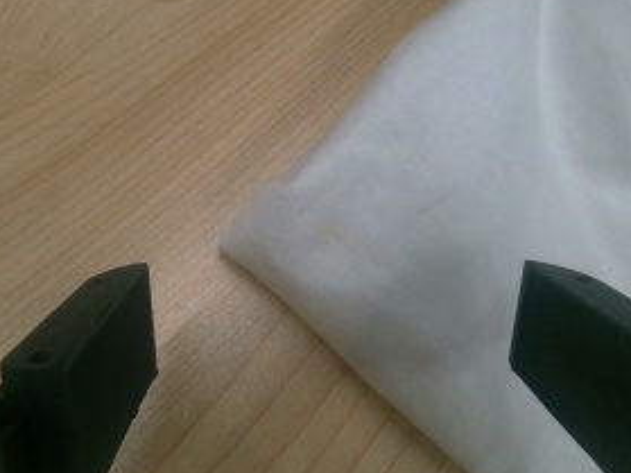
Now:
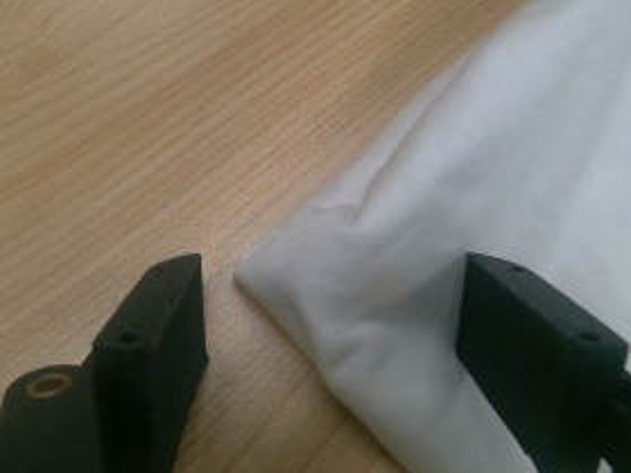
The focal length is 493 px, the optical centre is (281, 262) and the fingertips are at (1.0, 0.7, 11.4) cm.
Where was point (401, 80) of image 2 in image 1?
[351, 75]
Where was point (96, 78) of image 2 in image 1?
[94, 83]
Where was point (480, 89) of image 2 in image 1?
[406, 79]
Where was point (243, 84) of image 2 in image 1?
[218, 84]
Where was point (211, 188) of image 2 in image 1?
[195, 174]
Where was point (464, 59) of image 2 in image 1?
[392, 55]
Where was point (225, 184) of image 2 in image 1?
[206, 170]
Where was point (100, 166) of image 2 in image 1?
[103, 159]
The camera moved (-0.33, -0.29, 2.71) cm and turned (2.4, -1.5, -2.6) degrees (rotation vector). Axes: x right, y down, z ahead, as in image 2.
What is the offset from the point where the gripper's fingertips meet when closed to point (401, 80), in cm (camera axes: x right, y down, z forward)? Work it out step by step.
In image 1: (351, 75)
Lens distortion: small
Corrected for the turn = (351, 75) rotated by (-2.4, 1.5, 2.6) degrees = (371, 101)
Shift in x = 371 - 401 = -30 px
Pixels from centre = 371 - 281 = 90 px
Depth = (focal length · move right - pixels from centre · move ahead) / shift = (493 · (-0.33) - 90 · 2.71) / (-30) = (-162.69 - 243.9) / (-30) = -406.59 / (-30) = 13.6 cm
Right of the camera = (x - centre x) · depth / focal length = (401 - 281) · 13.6 / 493 = 3.3 cm
Down from the camera = (y - centre y) · depth / focal length = (80 - 262) · 13.6 / 493 = -5.0 cm
Offset = (right, down, depth) - fingertips = (3.3, -5.0, 13.6) - (1.0, 0.7, 11.4) = (2.3, -5.7, 2.2) cm
Would the fingertips close on that exact spot? no
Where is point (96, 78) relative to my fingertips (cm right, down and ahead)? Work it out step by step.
In image 1: (94, 83)
Lens distortion: small
Corrected for the turn = (94, 83) rotated by (-2.4, 1.5, 2.6) degrees = (119, 100)
Shift in x = 119 - 96 = 23 px
Pixels from centre = 119 - 281 = -162 px
Depth = (focal length · move right - pixels from centre · move ahead) / shift = (493 · (-0.33) - (-162) · 2.71) / 23 = (-162.69 - (-439.02)) / 23 = 276.33 / 23 = 12.0 cm
Right of the camera = (x - centre x) · depth / focal length = (96 - 281) · 12.0 / 493 = -4.5 cm
Down from the camera = (y - centre y) · depth / focal length = (78 - 262) · 12.0 / 493 = -4.5 cm
Offset = (right, down, depth) - fingertips = (-4.5, -4.5, 12.0) - (1.0, 0.7, 11.4) = (-5.5, -5.2, 0.6) cm
Would the fingertips close on that exact spot? no
